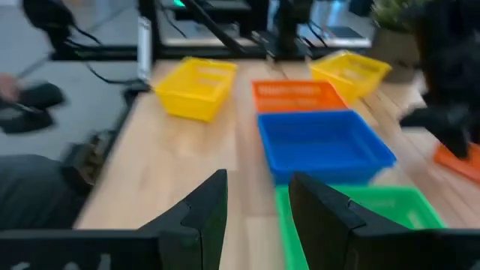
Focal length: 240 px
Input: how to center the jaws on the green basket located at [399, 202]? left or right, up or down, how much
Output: Approximately 17 cm to the right and 10 cm down.
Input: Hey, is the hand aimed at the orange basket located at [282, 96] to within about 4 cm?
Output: No
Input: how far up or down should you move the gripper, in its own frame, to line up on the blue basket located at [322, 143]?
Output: For the arm to point straight at the blue basket located at [322, 143], its up/down shift in the gripper's own frame is 9 cm down.
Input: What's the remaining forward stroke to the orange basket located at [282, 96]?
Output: 37 cm more.
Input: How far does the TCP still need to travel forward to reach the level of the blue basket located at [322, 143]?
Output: Approximately 27 cm.
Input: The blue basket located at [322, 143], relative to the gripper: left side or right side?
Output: The blue basket located at [322, 143]? right.
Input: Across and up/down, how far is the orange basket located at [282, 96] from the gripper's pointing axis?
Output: To center the orange basket located at [282, 96] on the tool axis, the gripper moves 7 cm to the right and 4 cm down.
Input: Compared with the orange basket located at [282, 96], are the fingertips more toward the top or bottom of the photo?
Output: The fingertips are nearer the bottom of the photo than the orange basket located at [282, 96].
